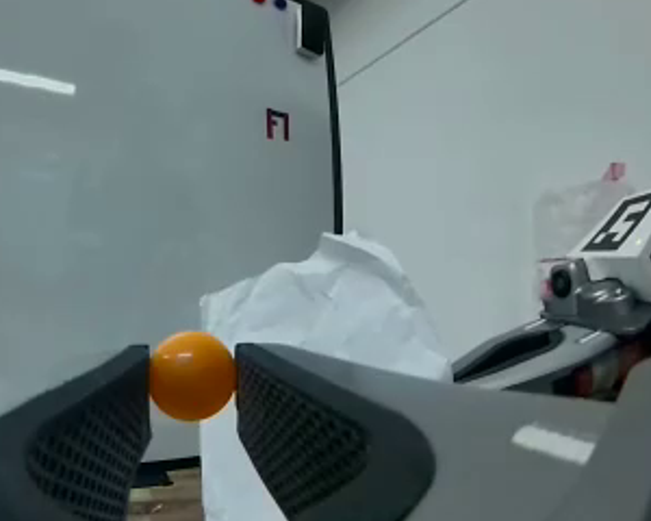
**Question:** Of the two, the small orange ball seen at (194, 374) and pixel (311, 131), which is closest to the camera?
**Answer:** The small orange ball seen at (194, 374) is closer.

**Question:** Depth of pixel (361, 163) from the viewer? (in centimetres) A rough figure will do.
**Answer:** Close to 168cm.

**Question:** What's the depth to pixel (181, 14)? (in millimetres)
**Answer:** Looks like 420mm.

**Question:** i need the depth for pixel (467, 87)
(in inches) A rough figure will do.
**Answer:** 47in from the camera.

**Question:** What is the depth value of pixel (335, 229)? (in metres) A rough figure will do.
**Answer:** About 0.65m.

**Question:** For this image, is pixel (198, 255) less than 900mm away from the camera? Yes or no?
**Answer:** Yes

